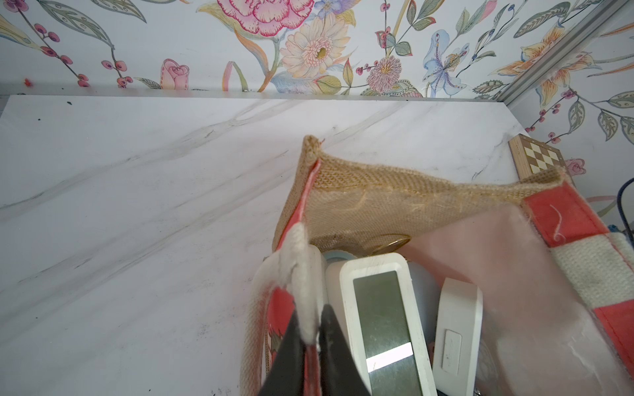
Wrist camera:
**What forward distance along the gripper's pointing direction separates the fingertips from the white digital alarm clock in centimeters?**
7.3

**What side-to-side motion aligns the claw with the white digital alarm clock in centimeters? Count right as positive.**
4.6

